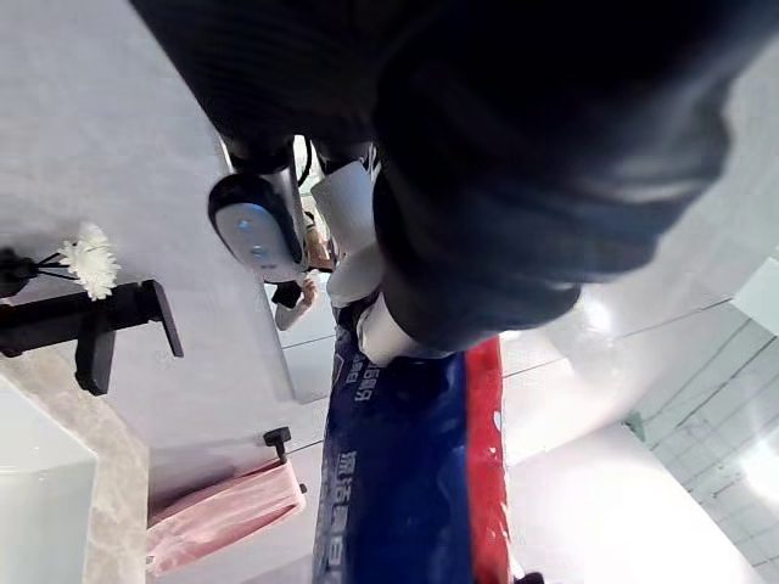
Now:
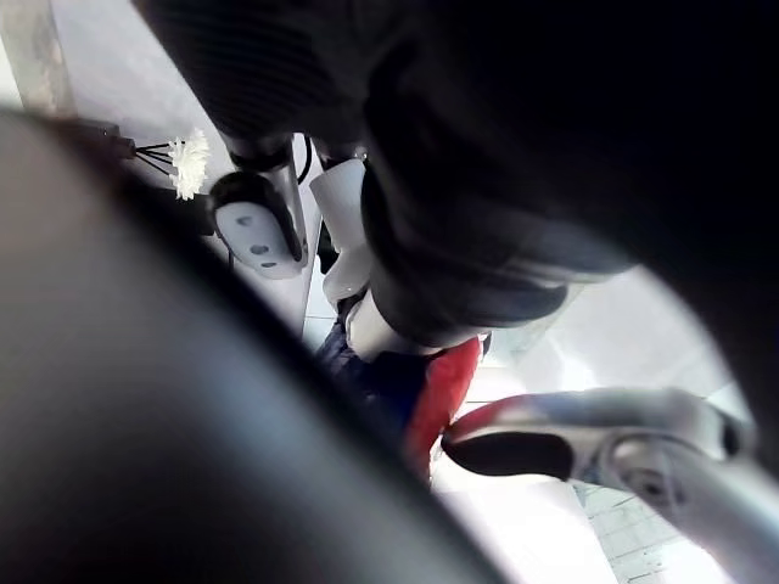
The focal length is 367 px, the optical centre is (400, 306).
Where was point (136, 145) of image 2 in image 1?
[35, 261]
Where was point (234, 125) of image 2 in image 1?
on the gripper
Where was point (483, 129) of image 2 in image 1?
on the gripper
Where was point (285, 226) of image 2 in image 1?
on the gripper
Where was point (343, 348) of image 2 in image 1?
on the gripper
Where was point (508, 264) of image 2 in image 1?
on the gripper
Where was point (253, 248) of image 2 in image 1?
on the gripper
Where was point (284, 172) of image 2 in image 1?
on the gripper
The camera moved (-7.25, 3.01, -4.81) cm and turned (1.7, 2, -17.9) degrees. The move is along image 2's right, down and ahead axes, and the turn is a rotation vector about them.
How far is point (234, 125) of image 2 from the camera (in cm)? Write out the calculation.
Match in image 1: it moves with the camera, so can't triangulate
Estimated depth: about 7.9 cm
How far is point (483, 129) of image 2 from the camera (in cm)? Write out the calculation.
Match in image 1: it moves with the camera, so can't triangulate
Estimated depth: about 4.7 cm
